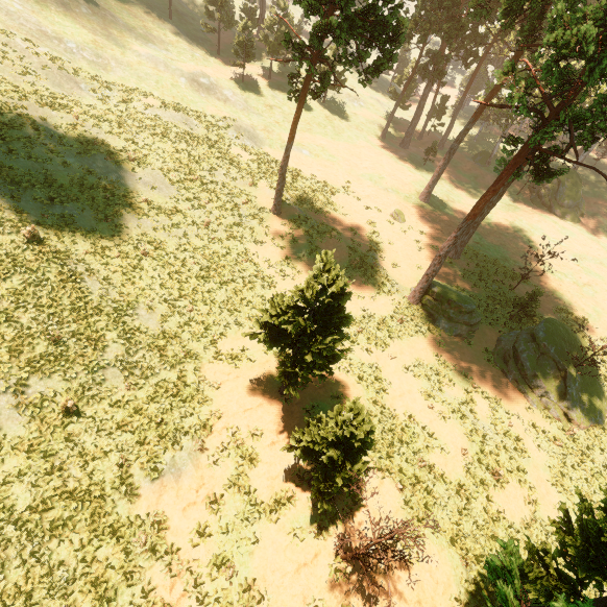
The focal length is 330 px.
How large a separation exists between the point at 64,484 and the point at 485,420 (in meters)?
22.0

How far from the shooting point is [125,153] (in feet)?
81.1

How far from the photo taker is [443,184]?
46.2m

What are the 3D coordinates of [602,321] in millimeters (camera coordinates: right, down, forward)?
(27464, 1642, 31623)

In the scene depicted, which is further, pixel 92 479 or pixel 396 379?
pixel 396 379

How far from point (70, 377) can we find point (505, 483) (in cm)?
2235

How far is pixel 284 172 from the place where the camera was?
26.2 metres

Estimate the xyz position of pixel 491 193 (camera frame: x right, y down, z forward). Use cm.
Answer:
(1180, -695, 2123)

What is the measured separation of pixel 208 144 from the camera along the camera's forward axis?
99.1 ft

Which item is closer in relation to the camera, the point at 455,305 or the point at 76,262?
the point at 76,262

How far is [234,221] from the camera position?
26268 mm

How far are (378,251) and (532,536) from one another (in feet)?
70.2

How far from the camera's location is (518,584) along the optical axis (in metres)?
4.89

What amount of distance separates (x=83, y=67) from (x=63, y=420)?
31531 millimetres

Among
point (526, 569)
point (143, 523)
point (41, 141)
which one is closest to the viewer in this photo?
point (526, 569)

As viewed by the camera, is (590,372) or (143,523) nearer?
(143,523)

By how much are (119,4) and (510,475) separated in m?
60.9

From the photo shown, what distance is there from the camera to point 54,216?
19.0 m

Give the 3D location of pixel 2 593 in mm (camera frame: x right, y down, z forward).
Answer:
(-8912, 8578, 9777)

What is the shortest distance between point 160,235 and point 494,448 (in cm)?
2460

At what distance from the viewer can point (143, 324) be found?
1761 cm

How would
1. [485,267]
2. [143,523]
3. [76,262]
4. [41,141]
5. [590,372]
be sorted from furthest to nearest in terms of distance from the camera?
[485,267] > [590,372] > [41,141] > [76,262] > [143,523]

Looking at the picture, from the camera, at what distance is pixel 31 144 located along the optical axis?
66.6 feet
